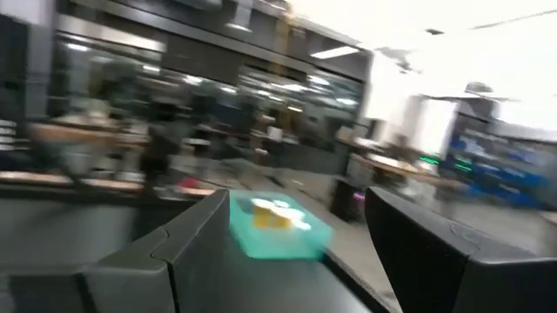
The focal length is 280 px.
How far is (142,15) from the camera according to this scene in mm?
4207

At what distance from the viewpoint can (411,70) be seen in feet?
17.60

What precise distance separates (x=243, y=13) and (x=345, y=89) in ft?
8.06

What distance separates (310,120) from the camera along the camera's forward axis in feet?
18.43

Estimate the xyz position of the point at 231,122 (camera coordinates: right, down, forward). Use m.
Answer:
(-0.785, -0.565, 4.947)

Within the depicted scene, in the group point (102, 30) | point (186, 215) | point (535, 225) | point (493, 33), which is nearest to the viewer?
point (186, 215)

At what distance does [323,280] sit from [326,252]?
89 millimetres

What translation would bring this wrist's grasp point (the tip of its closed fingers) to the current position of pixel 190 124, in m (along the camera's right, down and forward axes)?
(-0.203, -0.085, 0.518)

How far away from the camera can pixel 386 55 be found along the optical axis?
5.70 meters

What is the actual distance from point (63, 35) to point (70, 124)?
304.6 centimetres

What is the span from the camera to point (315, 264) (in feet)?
1.91

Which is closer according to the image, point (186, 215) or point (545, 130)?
point (186, 215)

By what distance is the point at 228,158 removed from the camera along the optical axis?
5233mm

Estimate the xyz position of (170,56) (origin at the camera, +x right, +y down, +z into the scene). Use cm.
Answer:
(-167.9, -154.9, 442.9)

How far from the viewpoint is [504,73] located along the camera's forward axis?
457.0 cm

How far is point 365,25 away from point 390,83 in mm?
1355

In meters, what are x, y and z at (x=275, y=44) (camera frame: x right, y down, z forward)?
(-0.027, -1.999, 5.143)

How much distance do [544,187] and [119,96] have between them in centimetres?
626.2

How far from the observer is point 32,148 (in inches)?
57.23

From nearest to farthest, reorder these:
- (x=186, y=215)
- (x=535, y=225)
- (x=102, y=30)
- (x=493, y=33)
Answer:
1. (x=186, y=215)
2. (x=102, y=30)
3. (x=493, y=33)
4. (x=535, y=225)

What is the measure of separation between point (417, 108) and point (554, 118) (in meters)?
2.19

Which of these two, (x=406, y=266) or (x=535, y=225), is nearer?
(x=406, y=266)

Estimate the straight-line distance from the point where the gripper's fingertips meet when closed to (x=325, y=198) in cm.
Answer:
452.7

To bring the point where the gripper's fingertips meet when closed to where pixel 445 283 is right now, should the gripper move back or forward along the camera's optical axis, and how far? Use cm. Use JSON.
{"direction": "back", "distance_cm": 4.2}

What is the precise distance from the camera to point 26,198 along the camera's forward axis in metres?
0.60

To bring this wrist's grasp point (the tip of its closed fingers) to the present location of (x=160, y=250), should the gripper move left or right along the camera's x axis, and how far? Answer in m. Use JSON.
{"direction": "left", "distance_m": 0.035}

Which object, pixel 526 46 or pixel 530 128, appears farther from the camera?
pixel 530 128
